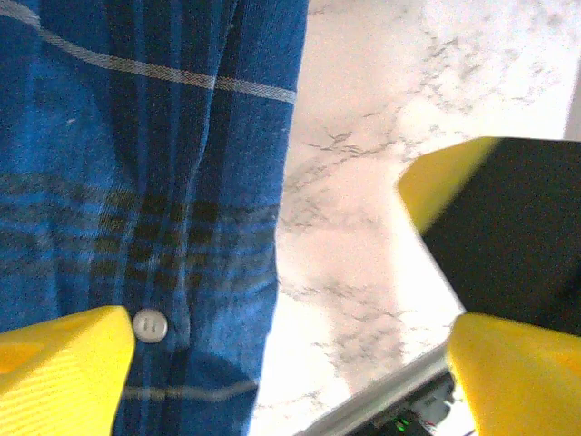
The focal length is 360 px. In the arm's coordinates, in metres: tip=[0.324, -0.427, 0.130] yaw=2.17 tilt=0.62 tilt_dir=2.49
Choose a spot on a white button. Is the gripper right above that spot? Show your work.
White button: at (150, 325)
Spot straight below the gripper: (217, 255)
Error right in the picture ≈ -0.029 m
Error up in the picture ≈ -0.020 m
Picture right, in the arm's axes = (cos(yaw), sin(yaw)) = (cos(2.17), sin(2.17)) = (-0.564, 0.826)
Picture up, in the arm's axes = (-sin(yaw), cos(yaw)) = (-0.826, -0.564)
Move = error right × picture right + error up × picture up = -0.029 × (-0.564, 0.826) + (-0.020) × (-0.826, -0.564) = (0.033, -0.013) m
Target = tip + move = (0.324, -0.427) + (0.033, -0.013) = (0.357, -0.440) m
Length of the move = √(0.033² + (-0.013)²) = 0.035 m
Lined up (within 0.02 m)? 0.035 ≥ 0.02, so no
